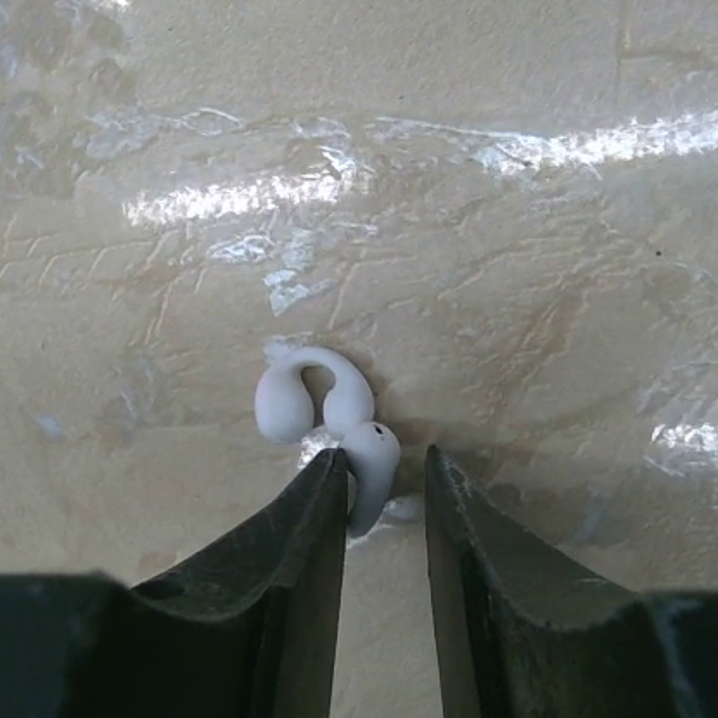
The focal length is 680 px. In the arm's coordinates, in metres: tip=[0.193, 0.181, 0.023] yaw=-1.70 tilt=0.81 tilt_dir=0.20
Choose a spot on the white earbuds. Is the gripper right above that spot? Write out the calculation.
White earbuds: pixel (339, 410)
Going straight down, the gripper lands at: (392, 457)
Offset right in the image: about -0.013 m
Offset up in the image: about 0.009 m
Image right, in the arm's axes = (cos(yaw), sin(yaw)) = (cos(-1.70), sin(-1.70)) = (-0.129, -0.992)
Image up, in the arm's axes = (-sin(yaw), cos(yaw)) = (0.992, -0.129)
Move = offset right * image right + offset up * image up = -0.013 * (-0.129, -0.992) + 0.009 * (0.992, -0.129) = (0.011, 0.012) m
Target = tip + move = (0.193, 0.181) + (0.011, 0.012) = (0.204, 0.193) m
Length of the move = sqrt(0.011^2 + 0.012^2) = 0.016 m
Lined up (within 0.02 m)? 0.016 < 0.02, so yes
